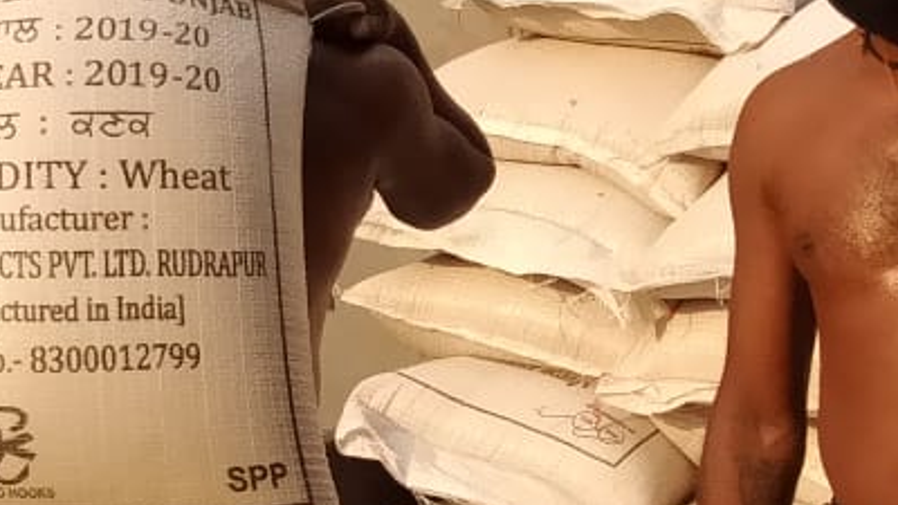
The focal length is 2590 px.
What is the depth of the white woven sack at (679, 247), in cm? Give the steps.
Edge pixels: (717, 178), (717, 298)
Real size ≈ 19.6 cm
Size in the image = 298 - 178 = 120 px
Distance = focal length * real size / size in the image = 2590 * 19.6 / 120 = 423.0 cm
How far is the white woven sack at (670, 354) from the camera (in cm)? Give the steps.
Edge pixels: (614, 406), (727, 306)
Real size ≈ 25.1 cm
Size in the image = sqrt((727 - 614)^2 + (406 - 306)^2) = 151 px
Distance = focal length * real size / size in the image = 2590 * 25.1 / 151 = 430.5 cm
